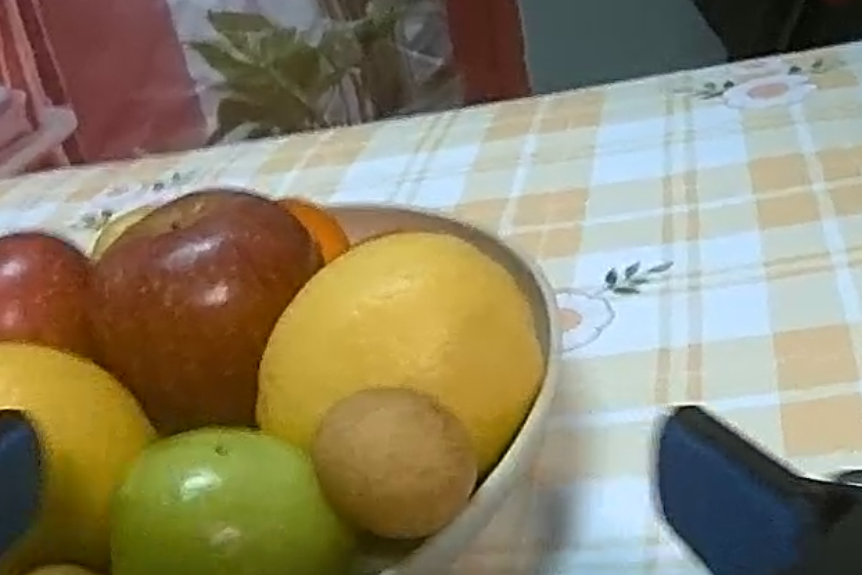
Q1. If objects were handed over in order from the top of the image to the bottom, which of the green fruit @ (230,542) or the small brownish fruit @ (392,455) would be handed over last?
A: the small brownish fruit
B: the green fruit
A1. B

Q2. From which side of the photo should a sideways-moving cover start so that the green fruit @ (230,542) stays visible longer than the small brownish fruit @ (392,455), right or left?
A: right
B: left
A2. A

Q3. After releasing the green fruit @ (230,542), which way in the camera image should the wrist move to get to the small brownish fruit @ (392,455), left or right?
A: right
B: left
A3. A

